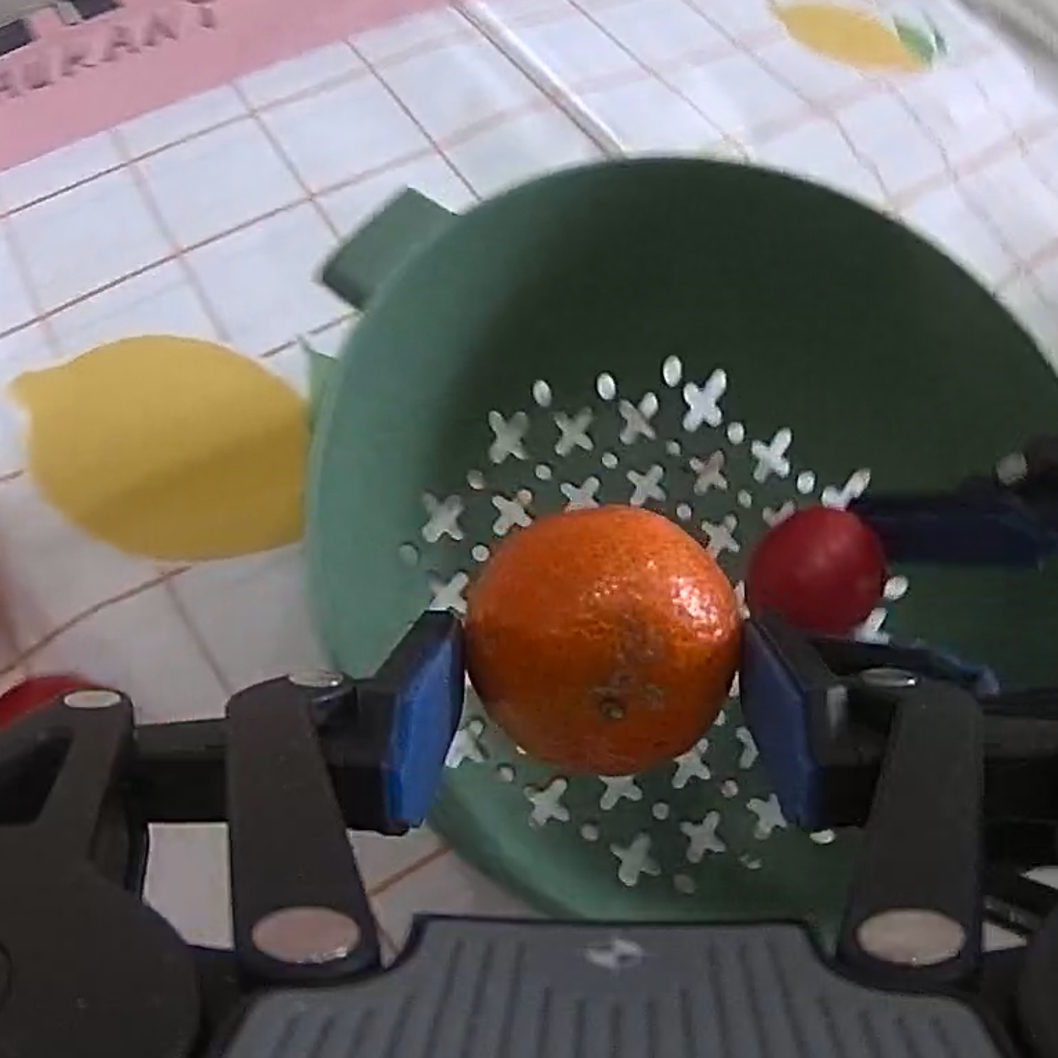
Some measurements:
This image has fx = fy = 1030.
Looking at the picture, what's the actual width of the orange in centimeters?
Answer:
From the image, the width of the orange is estimated at 4.1 centimetres.
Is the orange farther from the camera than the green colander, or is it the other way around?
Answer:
In terms of distance to the camera, between the orange and the green colander the larger belongs to the green colander.
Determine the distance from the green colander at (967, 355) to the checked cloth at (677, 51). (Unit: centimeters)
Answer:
In the real scene, the green colander and the checked cloth are separated by 20.2 centimetres, point to point.
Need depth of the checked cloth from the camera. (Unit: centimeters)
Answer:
The z-distance from the camera to the checked cloth is 41.6 centimetres.
